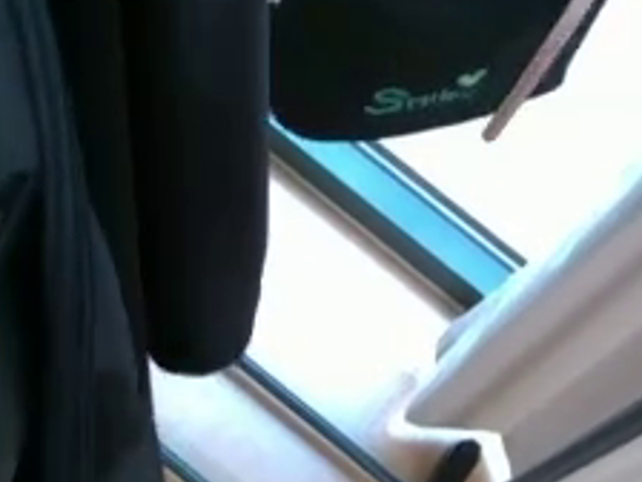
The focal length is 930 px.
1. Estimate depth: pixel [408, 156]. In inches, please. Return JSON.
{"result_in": 54.8}
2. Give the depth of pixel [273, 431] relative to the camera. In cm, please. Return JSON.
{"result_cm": 124.1}
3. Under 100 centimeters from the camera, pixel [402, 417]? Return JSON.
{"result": false}
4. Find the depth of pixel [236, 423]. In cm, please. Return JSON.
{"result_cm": 123.6}
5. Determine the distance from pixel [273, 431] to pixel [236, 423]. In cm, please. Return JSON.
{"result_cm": 5.1}
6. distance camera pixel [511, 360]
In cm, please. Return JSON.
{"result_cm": 101.7}
